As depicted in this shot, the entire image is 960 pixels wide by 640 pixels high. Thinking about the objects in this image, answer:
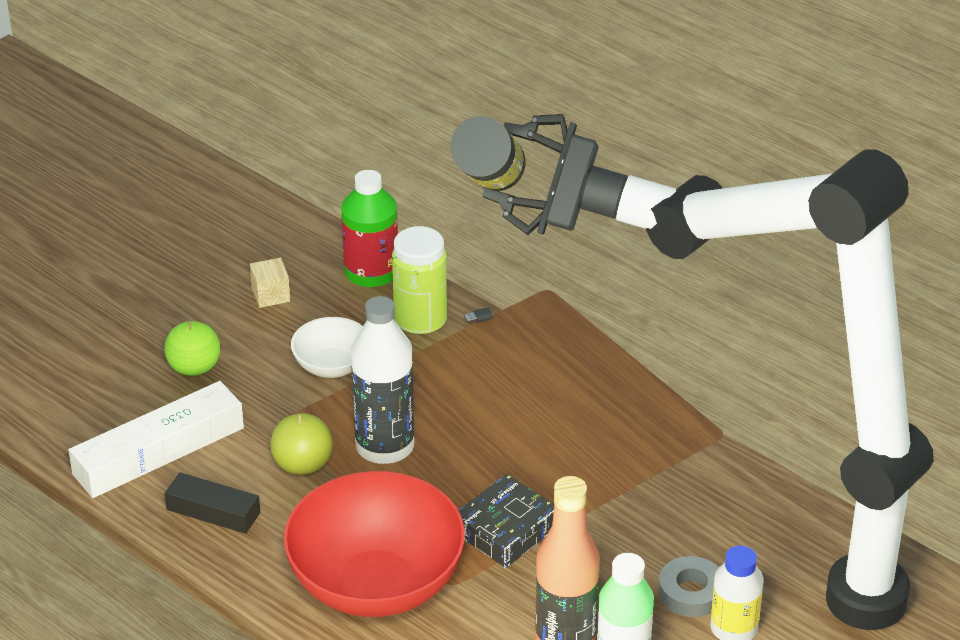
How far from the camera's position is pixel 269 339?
2732 millimetres

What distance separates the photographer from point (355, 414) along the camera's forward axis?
2.56 metres

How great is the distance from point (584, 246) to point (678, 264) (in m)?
0.17

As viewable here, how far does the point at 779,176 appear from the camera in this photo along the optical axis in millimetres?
4419

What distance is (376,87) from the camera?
4634mm

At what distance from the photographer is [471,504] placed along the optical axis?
8.170 feet

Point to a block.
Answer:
(212, 502)

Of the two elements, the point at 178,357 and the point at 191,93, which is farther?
the point at 191,93

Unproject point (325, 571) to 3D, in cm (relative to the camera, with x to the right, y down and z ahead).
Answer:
(-15.7, 25.6, 244.7)

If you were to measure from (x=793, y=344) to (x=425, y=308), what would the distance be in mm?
1482

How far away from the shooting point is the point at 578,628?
2306mm

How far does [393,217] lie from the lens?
2.76 metres

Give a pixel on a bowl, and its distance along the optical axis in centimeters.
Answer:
[325, 346], 271.4 centimeters

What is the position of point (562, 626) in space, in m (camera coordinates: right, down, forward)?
(0.079, 0.294, 2.302)

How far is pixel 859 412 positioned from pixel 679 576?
0.962 feet

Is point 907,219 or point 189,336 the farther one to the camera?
point 907,219

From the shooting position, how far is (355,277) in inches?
110.21

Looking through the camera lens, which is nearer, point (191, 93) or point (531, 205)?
point (531, 205)

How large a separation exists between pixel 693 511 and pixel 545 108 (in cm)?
214.8
